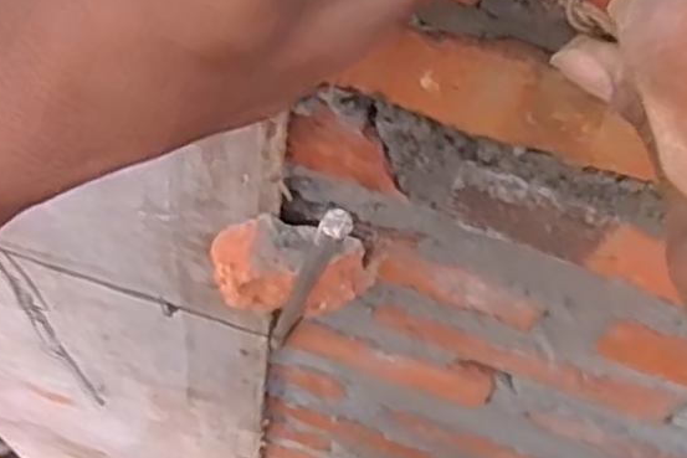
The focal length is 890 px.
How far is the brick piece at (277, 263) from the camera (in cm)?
38.5
